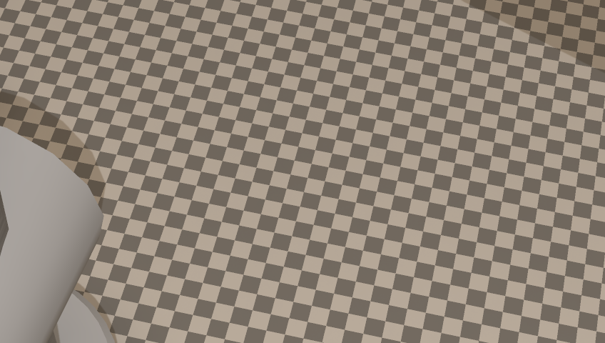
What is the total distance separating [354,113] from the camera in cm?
84.1

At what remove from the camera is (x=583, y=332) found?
29.71 inches

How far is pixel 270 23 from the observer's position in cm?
88.2

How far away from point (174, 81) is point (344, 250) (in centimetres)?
16.6

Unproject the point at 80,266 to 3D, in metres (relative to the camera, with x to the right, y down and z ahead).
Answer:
(-0.105, 0.045, 0.625)

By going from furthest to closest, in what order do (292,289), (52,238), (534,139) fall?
(534,139) → (292,289) → (52,238)

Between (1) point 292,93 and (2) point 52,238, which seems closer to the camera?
(2) point 52,238

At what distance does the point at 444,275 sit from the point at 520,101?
0.466 ft

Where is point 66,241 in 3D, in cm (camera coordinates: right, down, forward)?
(-10.7, 3.2, 60.1)

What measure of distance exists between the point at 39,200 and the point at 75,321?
0.139 meters

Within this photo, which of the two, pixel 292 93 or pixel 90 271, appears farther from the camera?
pixel 292 93

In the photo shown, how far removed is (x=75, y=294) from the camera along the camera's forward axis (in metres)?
0.723

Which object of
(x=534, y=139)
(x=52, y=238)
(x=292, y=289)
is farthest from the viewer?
(x=534, y=139)

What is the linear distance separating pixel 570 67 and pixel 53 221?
1.334 ft

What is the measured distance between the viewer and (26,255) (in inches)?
22.84

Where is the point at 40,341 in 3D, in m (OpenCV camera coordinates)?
(-0.118, 0.076, 0.591)

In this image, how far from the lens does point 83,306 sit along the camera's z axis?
2.353 feet

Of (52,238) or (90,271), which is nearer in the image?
(52,238)

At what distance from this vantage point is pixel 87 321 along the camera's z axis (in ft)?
2.336

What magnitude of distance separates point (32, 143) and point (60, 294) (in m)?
0.070

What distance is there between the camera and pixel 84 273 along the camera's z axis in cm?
76.9

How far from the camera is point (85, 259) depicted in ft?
2.066

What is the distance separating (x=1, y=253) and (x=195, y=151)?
262 millimetres
